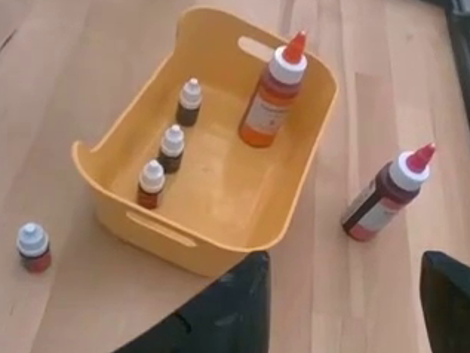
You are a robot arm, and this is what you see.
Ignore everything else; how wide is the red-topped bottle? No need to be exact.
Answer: approx. 32mm
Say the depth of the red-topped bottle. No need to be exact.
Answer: approx. 388mm
